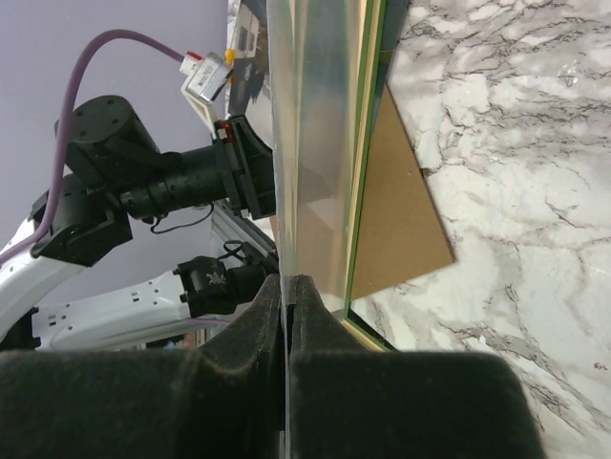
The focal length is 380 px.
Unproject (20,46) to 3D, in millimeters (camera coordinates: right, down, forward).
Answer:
(-456, -293, 588)

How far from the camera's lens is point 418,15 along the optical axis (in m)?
0.326

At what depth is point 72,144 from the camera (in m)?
0.309

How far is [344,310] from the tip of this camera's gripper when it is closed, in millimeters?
320

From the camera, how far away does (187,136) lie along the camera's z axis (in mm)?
767

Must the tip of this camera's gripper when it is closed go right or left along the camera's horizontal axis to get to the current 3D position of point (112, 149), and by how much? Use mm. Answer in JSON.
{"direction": "left", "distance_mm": 159}

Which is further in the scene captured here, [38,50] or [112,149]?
[38,50]

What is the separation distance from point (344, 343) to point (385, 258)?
323mm

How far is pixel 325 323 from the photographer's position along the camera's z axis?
91 millimetres

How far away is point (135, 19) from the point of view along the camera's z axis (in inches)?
25.59

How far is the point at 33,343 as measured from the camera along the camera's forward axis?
46.8 centimetres

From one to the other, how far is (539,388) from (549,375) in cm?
1.5

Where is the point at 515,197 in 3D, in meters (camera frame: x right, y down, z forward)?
(0.153, -0.025, 0.274)

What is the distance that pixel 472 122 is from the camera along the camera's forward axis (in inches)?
11.65

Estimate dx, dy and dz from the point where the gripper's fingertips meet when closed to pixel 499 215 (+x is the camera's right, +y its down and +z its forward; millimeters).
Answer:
(153, -32, 137)

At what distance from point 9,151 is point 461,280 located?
732 mm

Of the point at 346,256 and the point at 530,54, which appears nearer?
the point at 530,54

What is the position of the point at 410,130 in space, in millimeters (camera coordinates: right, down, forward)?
(96, -94, 349)

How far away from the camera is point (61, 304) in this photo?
0.502 m

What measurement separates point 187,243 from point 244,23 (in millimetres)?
483

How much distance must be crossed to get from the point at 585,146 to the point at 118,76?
0.710 metres

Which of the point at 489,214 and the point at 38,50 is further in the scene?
the point at 38,50

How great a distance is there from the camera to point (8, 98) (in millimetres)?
603

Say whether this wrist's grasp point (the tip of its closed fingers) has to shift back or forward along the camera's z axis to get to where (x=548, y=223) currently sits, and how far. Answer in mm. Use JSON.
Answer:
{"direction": "forward", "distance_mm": 107}

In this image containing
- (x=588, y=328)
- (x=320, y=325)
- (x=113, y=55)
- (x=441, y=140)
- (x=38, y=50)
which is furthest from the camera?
(x=113, y=55)

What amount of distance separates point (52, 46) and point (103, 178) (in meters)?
0.432

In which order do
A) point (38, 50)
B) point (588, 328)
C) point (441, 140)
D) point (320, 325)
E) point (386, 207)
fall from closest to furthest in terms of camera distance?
point (320, 325), point (588, 328), point (441, 140), point (386, 207), point (38, 50)
